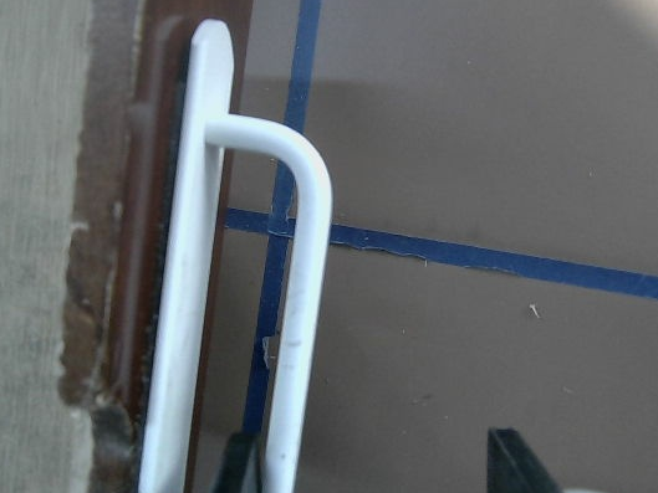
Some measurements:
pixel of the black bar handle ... no black bar handle in view
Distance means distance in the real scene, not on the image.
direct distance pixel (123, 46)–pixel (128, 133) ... 16 mm
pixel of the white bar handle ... (304, 261)
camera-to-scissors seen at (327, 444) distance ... not visible
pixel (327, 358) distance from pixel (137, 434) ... 153 mm
